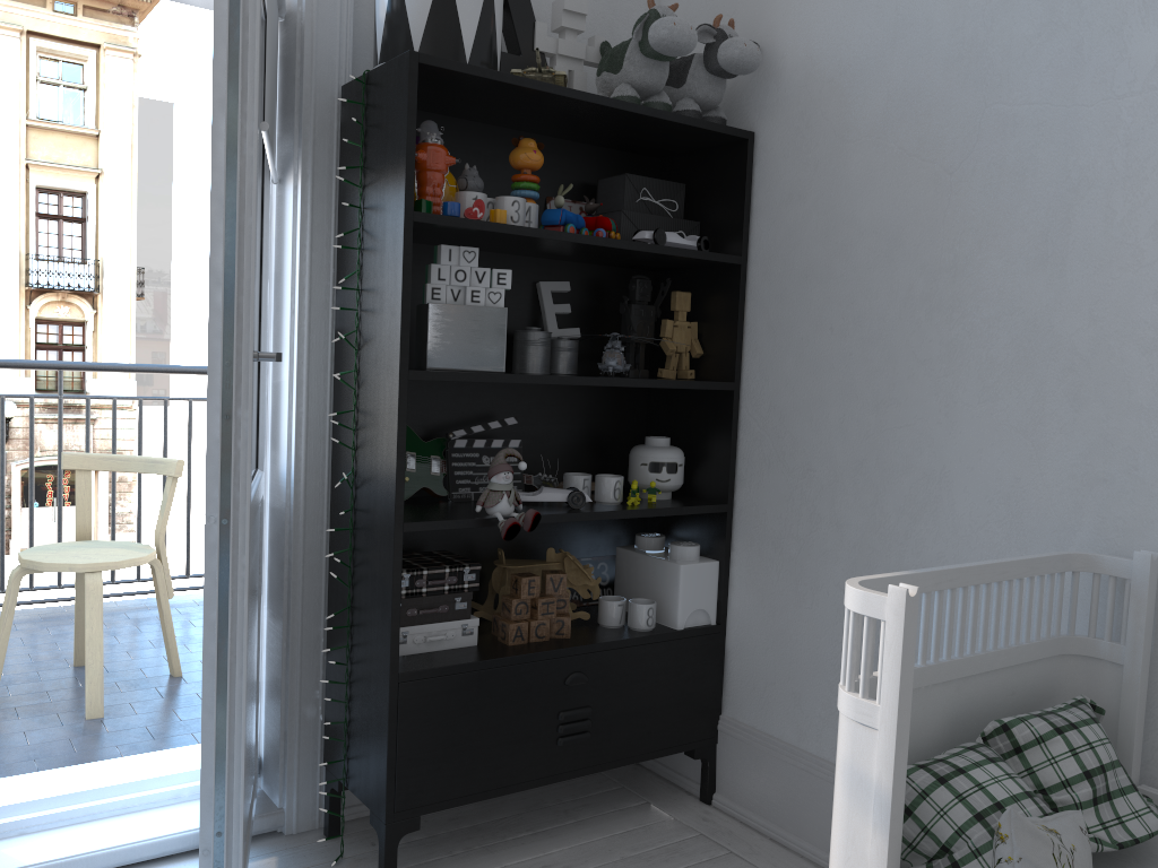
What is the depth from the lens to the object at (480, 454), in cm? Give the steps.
Opposite edges: (474, 424), (474, 501)
True size across the view: about 18.2 cm
Apparent size = 501 - 424 = 77 px
Focal length: about 1000 px
Distance from the camera = focal length * true size / apparent size = 1000 * 18.2 / 77 = 236.4 cm
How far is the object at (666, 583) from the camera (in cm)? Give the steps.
Opposite edges: (614, 587), (717, 587)
True size across the view: about 26.4 cm
Apparent size = 717 - 614 = 103 px
Distance from the camera = focal length * true size / apparent size = 1000 * 26.4 / 103 = 256.3 cm
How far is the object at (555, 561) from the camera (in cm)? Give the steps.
Opposite edges: (473, 603), (594, 605)
True size across the view: about 29.8 cm
Apparent size = sqrt((594 - 473)^2 + (605 - 603)^2) = 121 px
Distance from the camera = focal length * true size / apparent size = 1000 * 29.8 / 121 = 246.3 cm
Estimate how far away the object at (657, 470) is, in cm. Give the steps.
Opposite edges: (659, 436), (659, 500)
True size across the view: about 16.3 cm
Apparent size = 500 - 436 = 64 px
Distance from the camera = focal length * true size / apparent size = 1000 * 16.3 / 64 = 254.7 cm
